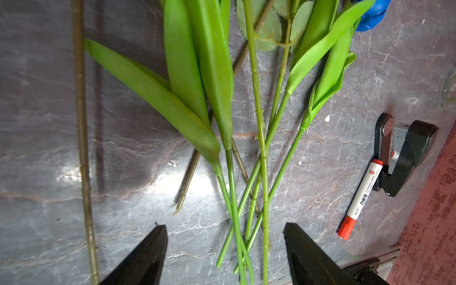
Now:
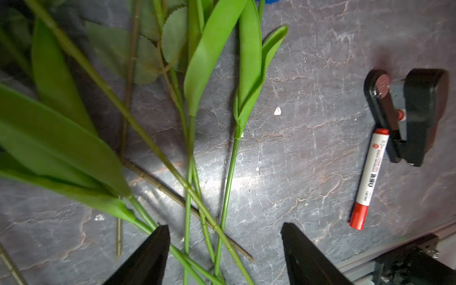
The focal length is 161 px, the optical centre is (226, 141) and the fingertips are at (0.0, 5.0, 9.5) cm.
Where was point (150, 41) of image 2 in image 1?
[277, 16]
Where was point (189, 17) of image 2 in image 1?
[315, 11]
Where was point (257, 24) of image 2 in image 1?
[348, 41]
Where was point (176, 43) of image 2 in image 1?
[298, 27]
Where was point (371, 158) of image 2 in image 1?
[366, 181]
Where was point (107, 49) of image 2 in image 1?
[245, 5]
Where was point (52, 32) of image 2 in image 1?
out of view
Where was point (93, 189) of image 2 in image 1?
[207, 128]
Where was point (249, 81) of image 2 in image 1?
[328, 83]
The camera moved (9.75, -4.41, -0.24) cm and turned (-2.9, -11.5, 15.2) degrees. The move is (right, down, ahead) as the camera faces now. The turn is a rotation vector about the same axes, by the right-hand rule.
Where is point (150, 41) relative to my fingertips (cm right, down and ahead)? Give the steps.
Same point in image 1: (277, 16)
Lens distortion: small
Without the rotation = (277, 16) rotated by (2.9, 11.5, -15.2) degrees = (277, -22)
Parallax in x = 277 − 150 = 127 px
Pixels from centre = 277 − 226 = 51 px
Depth = (focal length × move right − pixels from centre × move ahead) ÷ parallax = (161 × 9.75 − 51 × (-0.24)) ÷ 127 = (1569.75 − (-12.24)) ÷ 127 = 1581.99 ÷ 127 = 12.5 cm
Right of the camera ≈ -5.8 cm
Down from the camera ≈ -7.3 cm
From the fingertips = (right, down, depth) − fingertips = (-5.8, -7.3, 12.5) − (0.0, 5.0, 9.5) = (-5.8, -12.3, 3.0) cm
Between the fingers? no
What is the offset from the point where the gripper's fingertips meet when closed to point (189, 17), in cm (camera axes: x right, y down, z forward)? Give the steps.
Same point in image 1: (315, 11)
Lens distortion: small
Without the rotation = (315, 11) rotated by (2.9, 11.5, -15.2) degrees = (321, -48)
Parallax in x = 321 − 189 = 132 px
Pixels from centre = 321 − 226 = 95 px
Depth = (focal length × move right − pixels from centre × move ahead) ÷ parallax = (161 × 9.75 − 95 × (-0.24)) ÷ 132 = (1569.75 − (-22.8)) ÷ 132 = 1592.55 ÷ 132 = 12.1 cm
Right of the camera ≈ -2.7 cm
Down from the camera ≈ -8.8 cm
From the fingertips = (right, down, depth) − fingertips = (-2.7, -8.8, 12.1) − (0.0, 5.0, 9.5) = (-2.7, -13.8, 2.6) cm
Between the fingers? no
